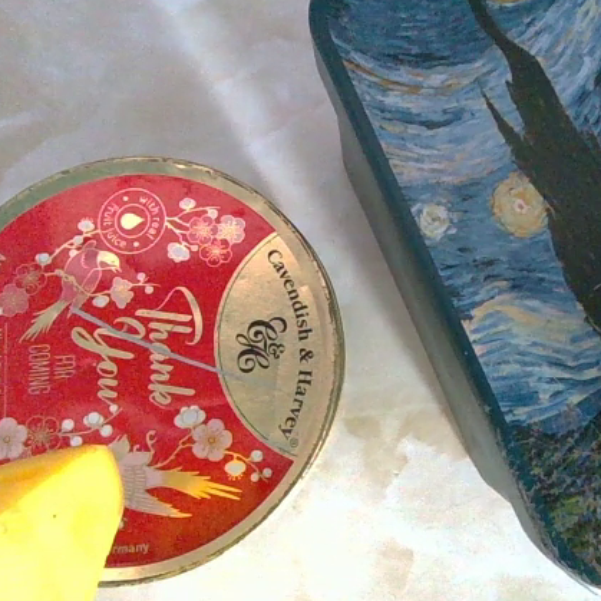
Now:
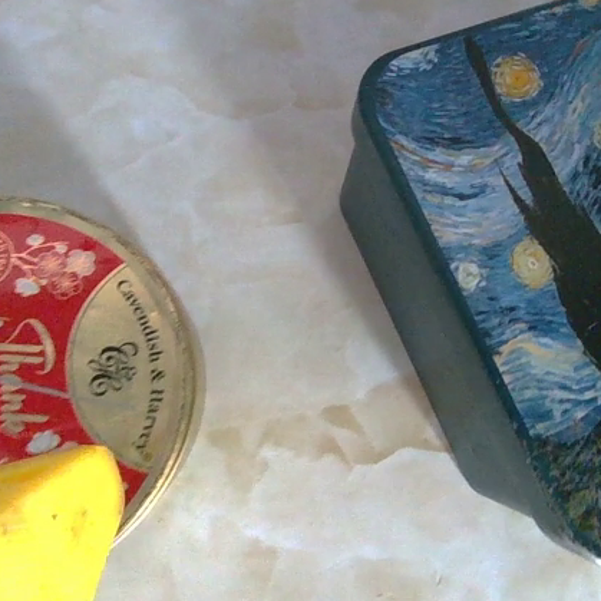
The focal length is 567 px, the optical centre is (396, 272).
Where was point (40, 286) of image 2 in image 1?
[191, 252]
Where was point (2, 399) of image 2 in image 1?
[152, 368]
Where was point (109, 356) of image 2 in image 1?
[257, 331]
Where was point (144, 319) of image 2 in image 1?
[293, 293]
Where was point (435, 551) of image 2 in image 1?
hidden
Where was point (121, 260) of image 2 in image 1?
[271, 228]
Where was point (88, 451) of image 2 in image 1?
on the gripper
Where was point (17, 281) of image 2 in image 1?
[170, 246]
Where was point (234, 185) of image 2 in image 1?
hidden
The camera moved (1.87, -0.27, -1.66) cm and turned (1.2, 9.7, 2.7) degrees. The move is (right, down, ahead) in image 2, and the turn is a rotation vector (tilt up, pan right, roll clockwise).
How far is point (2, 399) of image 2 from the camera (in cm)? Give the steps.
Same point in image 1: (152, 368)
Lens distortion: too large to triangulate
Depth by eye ≈ 13.5 cm
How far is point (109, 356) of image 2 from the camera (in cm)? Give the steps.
Same point in image 1: (257, 331)
Lens distortion: small
With the camera's turn undone = (257, 331) rotated by (-1.2, -9.7, -2.7) degrees = (153, 356)
Shift in x = 153 − 109 = 44 px
Pixels from centre = 153 − 396 = -243 px
Depth = (focal length × move right − pixels from centre × move ahead) / shift = (567 × 1.87 − (-243) × (-1.66)) / 44 = (1060.29 − 403.38) / 44 = 656.91 / 44 = 14.9 cm
